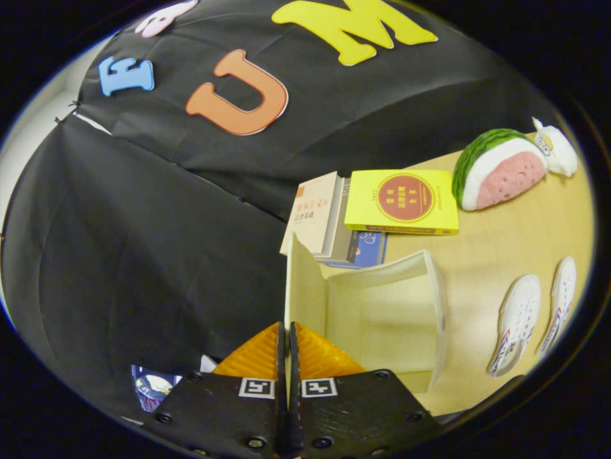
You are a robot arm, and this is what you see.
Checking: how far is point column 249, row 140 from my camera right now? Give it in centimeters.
Its depth is about 62.8 cm.
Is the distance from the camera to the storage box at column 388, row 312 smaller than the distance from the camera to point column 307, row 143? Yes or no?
Yes
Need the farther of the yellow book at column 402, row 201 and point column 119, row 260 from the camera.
That's point column 119, row 260.
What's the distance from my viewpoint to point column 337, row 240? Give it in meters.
Maybe 0.502 m.
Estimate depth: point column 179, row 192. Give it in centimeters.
About 73.3 cm.
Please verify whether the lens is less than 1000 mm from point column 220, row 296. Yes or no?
Yes
